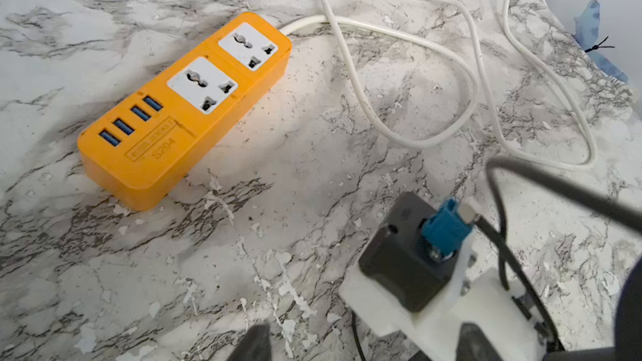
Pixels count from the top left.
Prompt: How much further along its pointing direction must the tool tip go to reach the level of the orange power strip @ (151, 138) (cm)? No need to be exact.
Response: 13 cm more.

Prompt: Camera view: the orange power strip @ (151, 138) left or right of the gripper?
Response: I'm going with left.

